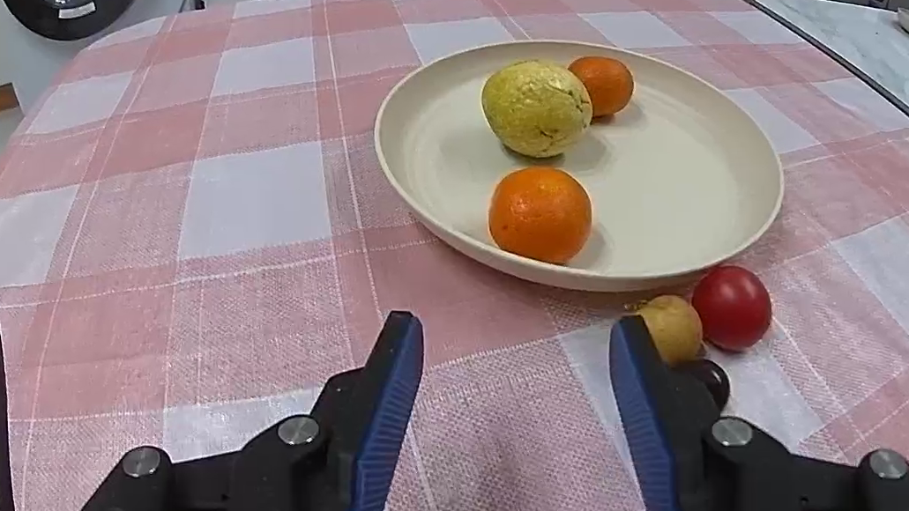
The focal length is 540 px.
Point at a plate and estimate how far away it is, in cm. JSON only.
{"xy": [684, 177], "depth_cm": 27.0}
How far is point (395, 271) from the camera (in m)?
0.211
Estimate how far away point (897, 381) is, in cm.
17.4
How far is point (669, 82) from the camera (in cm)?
31.7
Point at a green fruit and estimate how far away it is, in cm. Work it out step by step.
Location: (537, 105)
Opposite edges: (499, 70), (572, 143)
Span in the image = sqrt((572 - 499)^2 + (143 - 70)^2) = 103 px
Physical span: about 4.8 cm
Depth = focal length * physical span / span in the image = 540 * 4.8 / 103 = 25.2 cm
